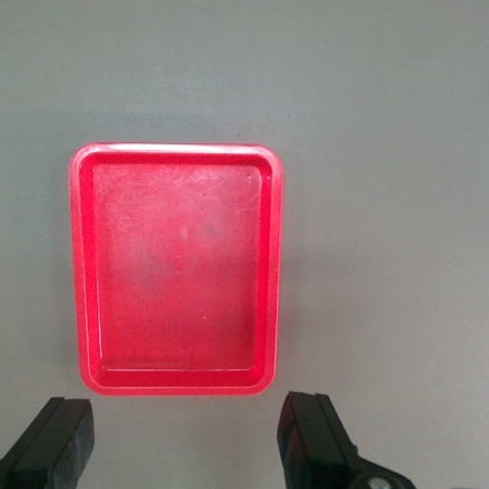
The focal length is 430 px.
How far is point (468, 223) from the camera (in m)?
0.580
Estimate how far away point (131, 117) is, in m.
0.542
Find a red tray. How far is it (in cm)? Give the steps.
Pixel: (176, 222)
Endpoints: (176, 145), (176, 393)
Apparent span = 393 − 145 = 248 px
Real span ≈ 32.9 cm
Distance from the camera = focal length × real span / apparent span = 430 × 32.9 / 248 = 57.0 cm
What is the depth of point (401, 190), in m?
0.569
